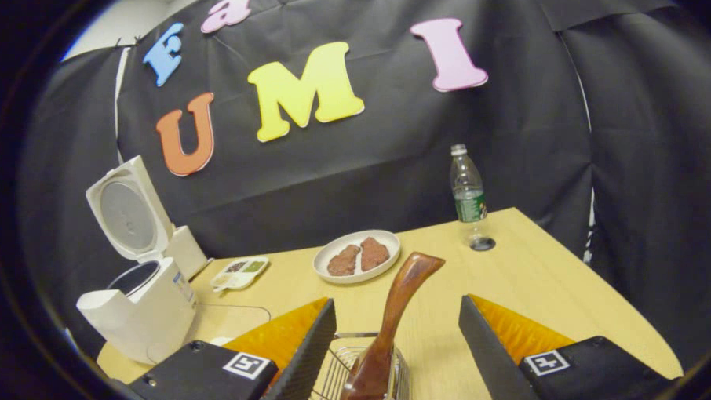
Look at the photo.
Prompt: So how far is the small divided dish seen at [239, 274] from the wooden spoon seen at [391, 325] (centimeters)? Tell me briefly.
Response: It comes to 57.2 centimetres.

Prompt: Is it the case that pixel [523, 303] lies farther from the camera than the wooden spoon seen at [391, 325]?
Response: Yes

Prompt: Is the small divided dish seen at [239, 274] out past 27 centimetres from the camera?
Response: Yes

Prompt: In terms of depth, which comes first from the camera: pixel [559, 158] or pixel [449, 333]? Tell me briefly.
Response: I'd say pixel [449, 333].

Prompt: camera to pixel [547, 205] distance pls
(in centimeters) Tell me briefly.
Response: About 66.7 centimetres from the camera.

